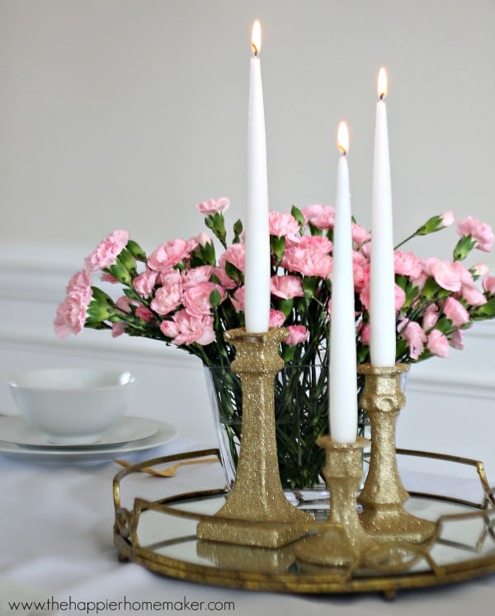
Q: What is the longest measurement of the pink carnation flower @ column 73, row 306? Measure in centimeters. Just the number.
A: 6.6
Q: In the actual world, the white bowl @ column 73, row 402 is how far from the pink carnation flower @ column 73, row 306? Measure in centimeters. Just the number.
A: 25.7
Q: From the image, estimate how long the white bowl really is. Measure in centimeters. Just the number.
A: 13.0
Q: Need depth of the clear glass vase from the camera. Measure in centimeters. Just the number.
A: 117.0
